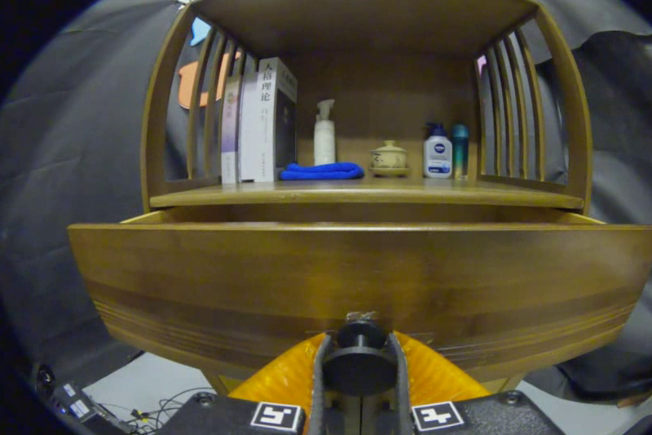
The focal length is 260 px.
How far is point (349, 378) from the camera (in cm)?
10.0
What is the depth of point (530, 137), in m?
0.348
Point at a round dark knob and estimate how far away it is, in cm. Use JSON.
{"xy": [360, 366], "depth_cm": 10.0}
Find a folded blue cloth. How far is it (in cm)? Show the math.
Location: (323, 171)
Endpoints: (281, 172), (362, 171)
Apparent span = sqrt((362 - 281)^2 + (172 - 171)^2) = 81 px
Real span ≈ 14.3 cm
Depth = focal length * real span / apparent span = 260 * 14.3 / 81 = 45.9 cm
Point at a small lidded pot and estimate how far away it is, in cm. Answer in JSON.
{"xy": [389, 157], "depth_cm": 49.3}
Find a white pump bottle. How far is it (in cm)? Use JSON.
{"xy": [324, 134], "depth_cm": 51.0}
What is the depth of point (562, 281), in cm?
13.9
